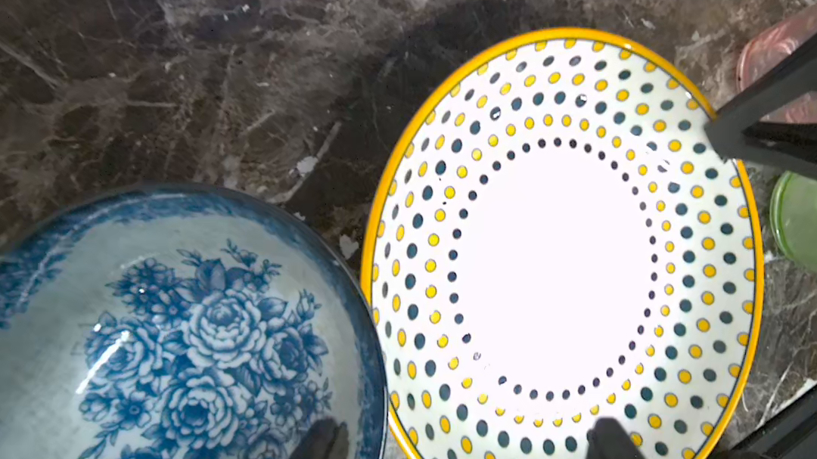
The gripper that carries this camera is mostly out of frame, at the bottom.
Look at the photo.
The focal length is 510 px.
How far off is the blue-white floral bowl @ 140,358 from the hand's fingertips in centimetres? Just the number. 13.2
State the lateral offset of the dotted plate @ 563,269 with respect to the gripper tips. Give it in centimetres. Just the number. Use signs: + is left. -5.4
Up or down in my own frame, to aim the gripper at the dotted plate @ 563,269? down
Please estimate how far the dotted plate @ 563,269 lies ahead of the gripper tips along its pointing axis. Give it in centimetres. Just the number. 14.8
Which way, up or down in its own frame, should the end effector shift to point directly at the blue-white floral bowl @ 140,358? down
